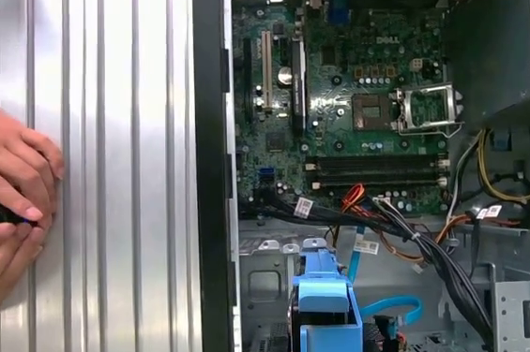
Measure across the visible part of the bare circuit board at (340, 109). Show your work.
Actual span ≈ 19.8 cm
Opposite edges: (340, 25), (340, 198)
Apparent span = 198 - 25 = 173 px
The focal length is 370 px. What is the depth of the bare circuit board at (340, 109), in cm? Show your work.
Depth = focal length * actual span / apparent span = 370 * 19.8 / 173 = 42.3 cm
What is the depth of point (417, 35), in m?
0.427
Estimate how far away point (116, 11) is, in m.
0.432
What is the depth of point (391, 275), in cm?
43.8
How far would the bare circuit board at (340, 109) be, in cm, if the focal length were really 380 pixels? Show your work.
Depth = focal length * actual span / apparent span = 380 * 19.8 / 173 = 43.5 cm
